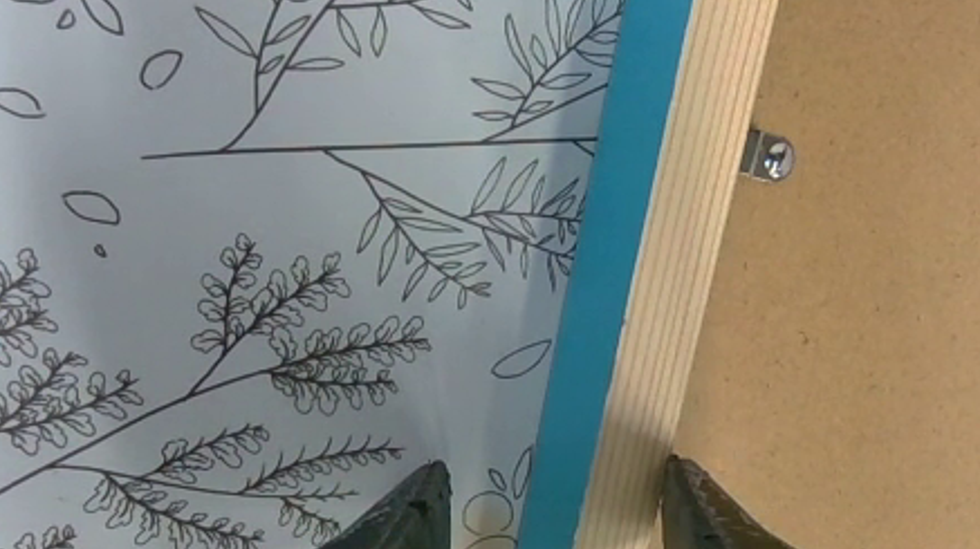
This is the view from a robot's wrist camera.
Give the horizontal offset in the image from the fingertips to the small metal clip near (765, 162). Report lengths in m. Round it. 0.04 right
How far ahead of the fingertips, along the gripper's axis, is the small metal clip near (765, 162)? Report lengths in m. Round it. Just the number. 0.04
